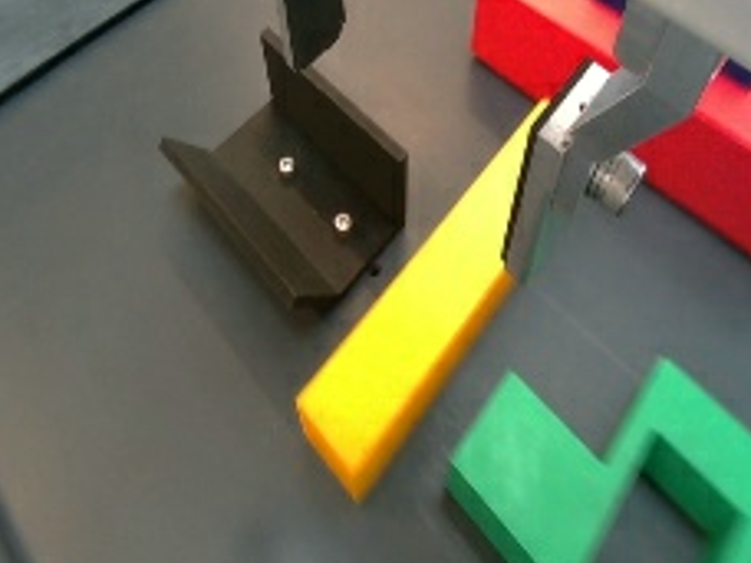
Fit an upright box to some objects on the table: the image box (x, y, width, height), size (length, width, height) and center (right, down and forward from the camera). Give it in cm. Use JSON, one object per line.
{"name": "yellow block", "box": [296, 105, 247, 395], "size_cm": [17.7, 4.0, 3.7], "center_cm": [3.9, 0.3, 27.2]}
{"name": "black metal bracket", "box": [161, 30, 247, 279], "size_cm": [11.9, 8.5, 4.8], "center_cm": [-5.4, -5.0, 29.9]}

